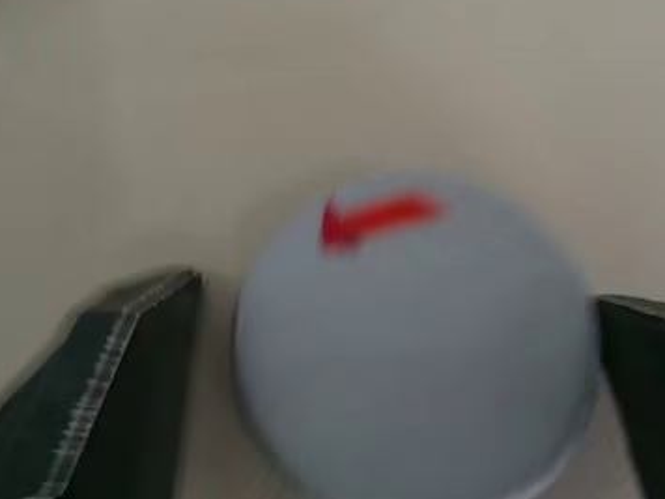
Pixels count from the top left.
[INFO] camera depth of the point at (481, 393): 8.9 centimetres.
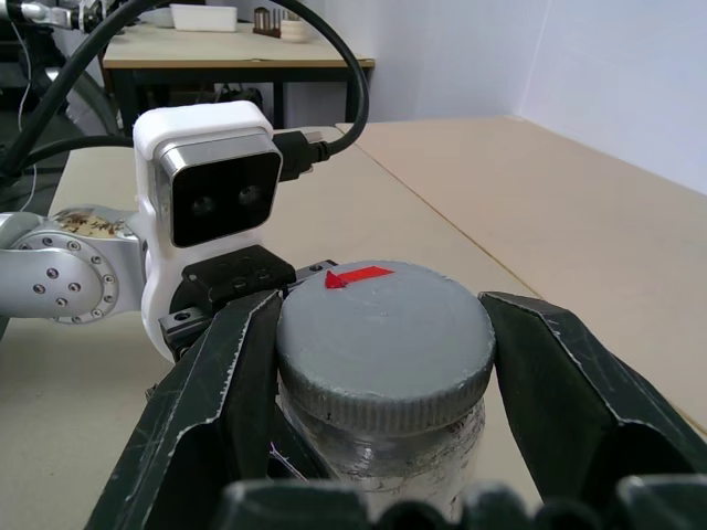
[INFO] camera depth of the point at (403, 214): 47.3 centimetres.
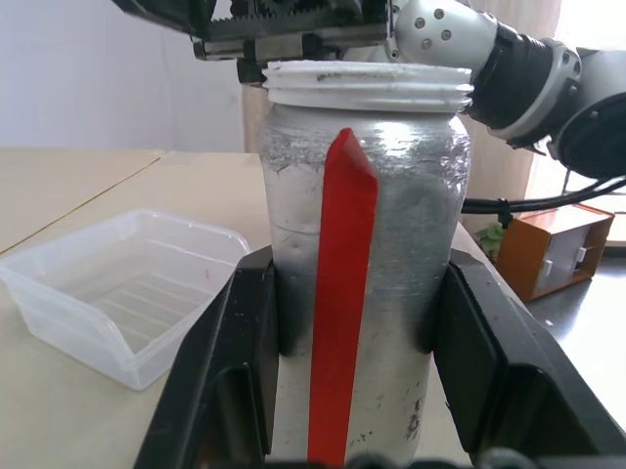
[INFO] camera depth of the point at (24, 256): 21.2 centimetres.
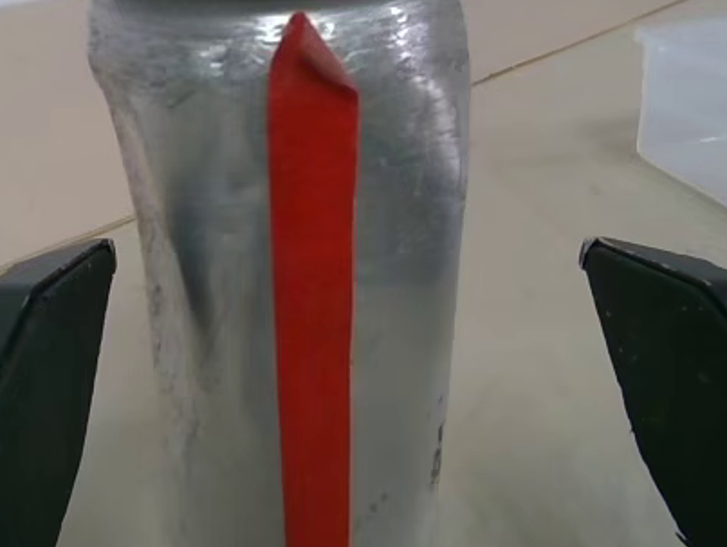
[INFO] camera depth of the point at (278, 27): 6.9 centimetres.
